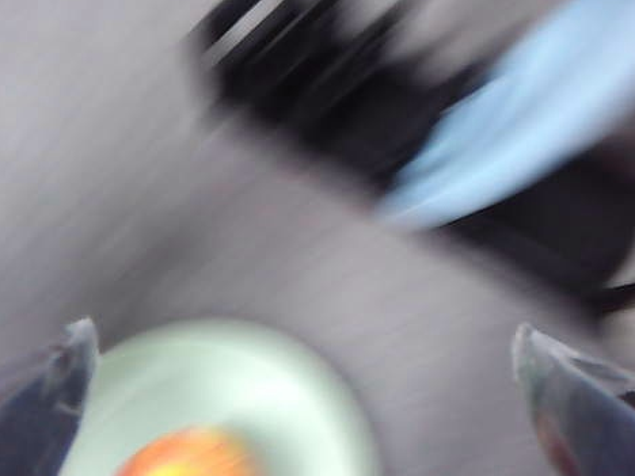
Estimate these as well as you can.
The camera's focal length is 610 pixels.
[request] From this vantage point, how far off is the plate at pixel 273,404?
[a] 36 cm
[b] 74 cm
[reply] [a] 36 cm
[request] Estimate depth: pixel 596,3.
[a] 28 cm
[b] 13 cm
[reply] [a] 28 cm
[request] What distance separates pixel 381,377 from the plate at pixel 273,404?
[a] 7 cm
[b] 10 cm
[c] 4 cm
[reply] [a] 7 cm
[request] Is distance camera to pixel 267,88 smaller than 90 cm?
[a] No
[b] Yes
[reply] [b] Yes
[request] I need to know if pixel 491,213 is closer than 26 cm to the camera.
[a] Yes
[b] No
[reply] [b] No
[request] From where this photo was taken, how far away is pixel 479,297?
[a] 15 cm
[b] 39 cm
[c] 24 cm
[reply] [b] 39 cm
